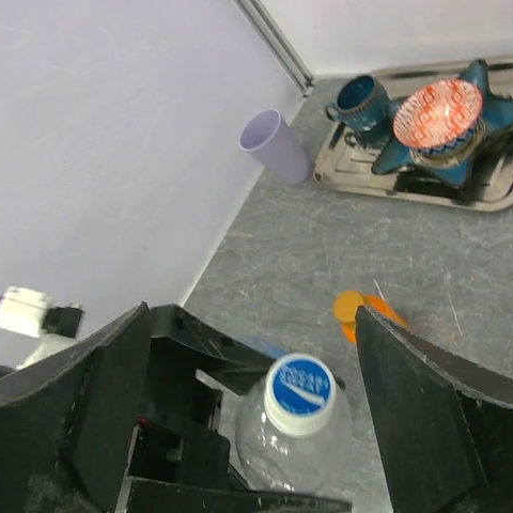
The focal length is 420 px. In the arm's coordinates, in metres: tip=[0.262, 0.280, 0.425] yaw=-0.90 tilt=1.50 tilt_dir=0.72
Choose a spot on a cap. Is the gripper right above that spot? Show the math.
Cap: at (299, 394)
Spot straight below the gripper: (493, 465)
Gap right in the picture ~ -0.010 m
Gap up in the picture ~ -0.015 m (measured parallel to the ground, though from here the point appears above the landing spot)
Picture right, in the arm's axes = (cos(yaw), sin(yaw)) = (cos(-0.90), sin(-0.90)) = (0.622, -0.783)
Picture up, in the arm's axes = (-sin(yaw), cos(yaw)) = (0.783, 0.622)
Move = gap right * picture right + gap up * picture up = -0.010 * (0.622, -0.783) + (-0.015) * (0.783, 0.622) = (-0.018, -0.001) m
New position = tip + move = (0.262, 0.280) + (-0.018, -0.001) = (0.244, 0.279) m
Distance to move = sqrt((-0.018)**2 + (-0.001)**2) = 0.018 m
Lined up (within 0.02 m)? 0.018 < 0.02, so yes
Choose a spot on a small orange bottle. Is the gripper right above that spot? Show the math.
Small orange bottle: at (347, 304)
Spot straight below the gripper: (493, 465)
Gap right in the picture ~ -0.080 m
Gap up in the picture ~ 0.158 m
Picture right, in the arm's axes = (cos(yaw), sin(yaw)) = (cos(-0.90), sin(-0.90)) = (0.622, -0.783)
Picture up, in the arm's axes = (-sin(yaw), cos(yaw)) = (0.783, 0.622)
Move = gap right * picture right + gap up * picture up = -0.080 * (0.622, -0.783) + 0.158 * (0.783, 0.622) = (0.074, 0.161) m
New position = tip + move = (0.262, 0.280) + (0.074, 0.161) = (0.336, 0.441) m
Distance to move = sqrt(0.074**2 + 0.161**2) = 0.177 m
Lined up (within 0.02 m)? 0.177 >= 0.02, so no
